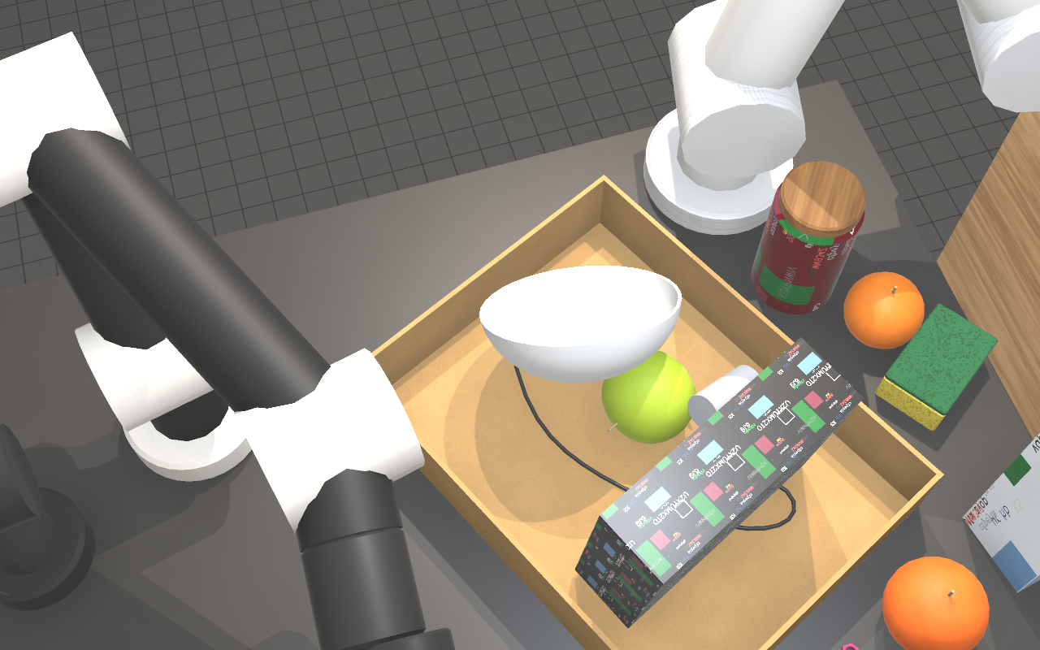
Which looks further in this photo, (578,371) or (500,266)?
(500,266)

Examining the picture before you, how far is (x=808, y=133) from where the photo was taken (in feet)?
4.16

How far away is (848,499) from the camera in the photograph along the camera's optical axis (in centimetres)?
107.9

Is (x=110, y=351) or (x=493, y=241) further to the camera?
(x=493, y=241)

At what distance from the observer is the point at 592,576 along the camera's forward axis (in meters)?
1.01

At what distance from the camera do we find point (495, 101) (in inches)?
93.34

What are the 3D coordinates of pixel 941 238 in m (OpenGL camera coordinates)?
(0.753, 0.155, -2.220)

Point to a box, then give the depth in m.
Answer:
(713, 481), 0.901 m

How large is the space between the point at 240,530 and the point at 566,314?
34.2 cm

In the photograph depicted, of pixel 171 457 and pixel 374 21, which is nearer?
pixel 171 457

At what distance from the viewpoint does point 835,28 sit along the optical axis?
2451 millimetres

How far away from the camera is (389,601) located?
79.8 cm

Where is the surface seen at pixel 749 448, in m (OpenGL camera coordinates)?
(0.169, -0.091, -0.913)

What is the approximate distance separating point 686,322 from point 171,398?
47.2 cm

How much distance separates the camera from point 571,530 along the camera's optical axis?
106.6cm

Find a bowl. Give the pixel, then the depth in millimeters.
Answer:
[582, 319], 1115 millimeters

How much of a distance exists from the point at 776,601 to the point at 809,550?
55mm

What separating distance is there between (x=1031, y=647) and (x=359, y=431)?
59.7 centimetres

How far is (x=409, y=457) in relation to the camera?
0.83 metres
